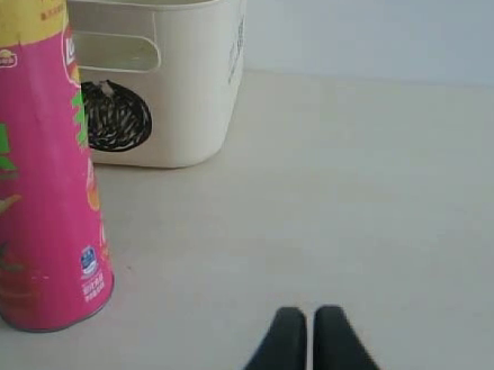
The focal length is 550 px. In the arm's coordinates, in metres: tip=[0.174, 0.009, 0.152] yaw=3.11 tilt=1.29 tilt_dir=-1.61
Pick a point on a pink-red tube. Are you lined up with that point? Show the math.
Pink-red tube: pixel (27, 176)
Spot straight below the gripper: below the image
Gap right in the image ≈ -0.135 m
Gap up in the image ≈ 0.142 m
Image right, in the arm's axes = (cos(yaw), sin(yaw)) = (cos(3.11), sin(3.11)) = (-1.000, 0.032)
Image up, in the arm's axes = (-sin(yaw), cos(yaw)) = (-0.032, -1.000)
Move = gap right × image right + gap up × image up = -0.135 × (-1.000, 0.032) + 0.142 × (-0.032, -1.000) = (0.130, -0.146) m
New position = tip + move = (0.174, 0.009) + (0.130, -0.146) = (0.304, -0.137) m
Distance to move = √(0.130² + (-0.146)²) = 0.195 m
Lined up (within 0.02 m)? 0.195 ≥ 0.02, so no
